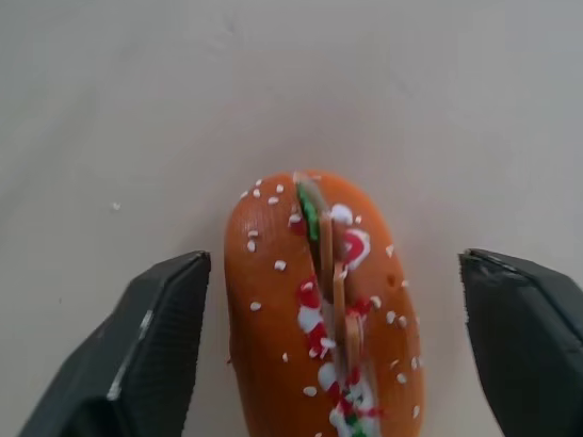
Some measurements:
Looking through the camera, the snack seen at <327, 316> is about 9.0 centimetres away.
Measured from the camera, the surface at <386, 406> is 9.0 centimetres away.
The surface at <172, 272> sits 8.3 centimetres from the camera.
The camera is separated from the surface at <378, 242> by 10.1 centimetres.
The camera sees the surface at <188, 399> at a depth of 8.3 centimetres.
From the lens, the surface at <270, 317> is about 9.0 centimetres away.
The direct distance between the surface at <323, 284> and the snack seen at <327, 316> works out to 0.7 centimetres.
